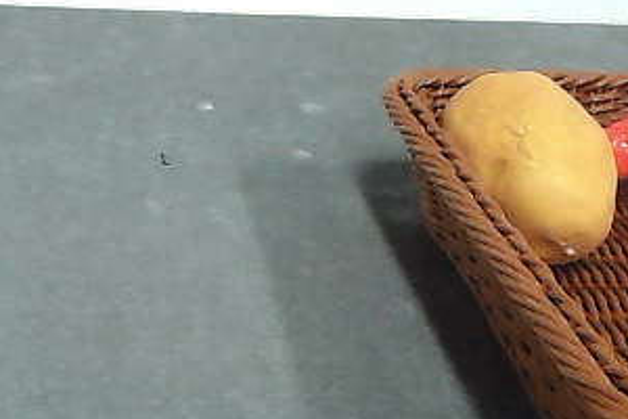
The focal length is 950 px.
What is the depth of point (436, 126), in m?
0.39
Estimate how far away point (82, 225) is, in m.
0.44
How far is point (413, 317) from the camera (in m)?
0.39
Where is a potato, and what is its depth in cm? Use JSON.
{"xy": [534, 151], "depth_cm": 37.0}
